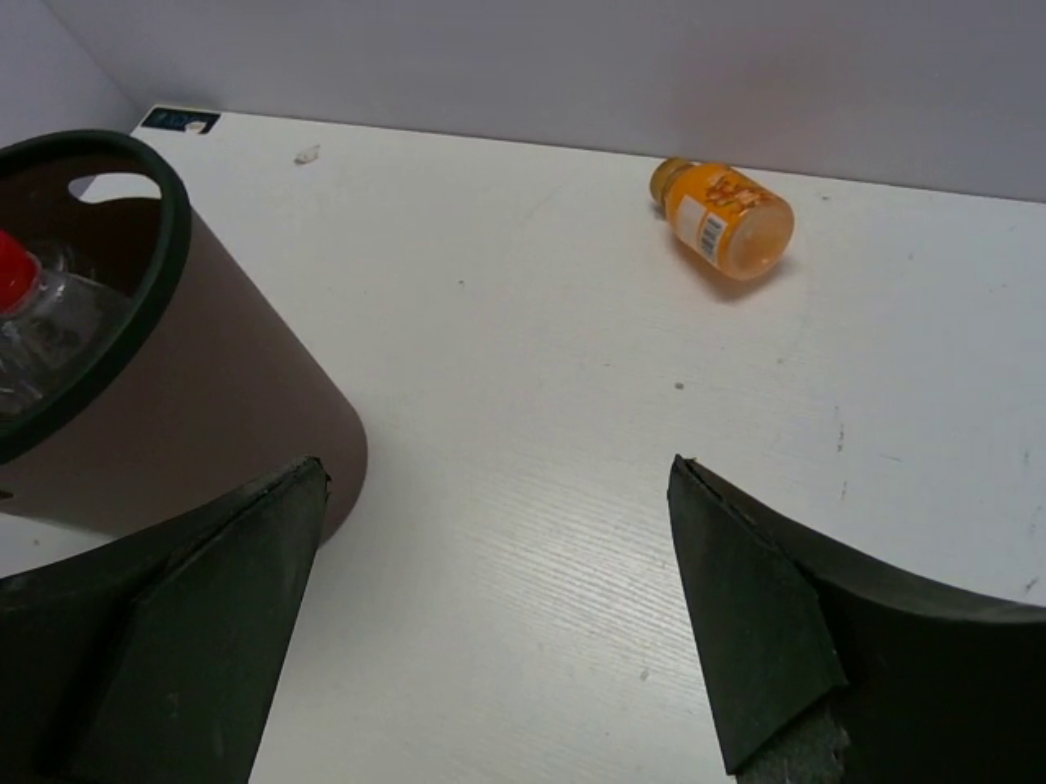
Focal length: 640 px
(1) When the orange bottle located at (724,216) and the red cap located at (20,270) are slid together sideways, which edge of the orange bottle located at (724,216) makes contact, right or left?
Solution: left
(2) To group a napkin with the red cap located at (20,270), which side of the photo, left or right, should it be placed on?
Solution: left
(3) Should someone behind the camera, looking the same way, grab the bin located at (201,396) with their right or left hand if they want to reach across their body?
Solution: right
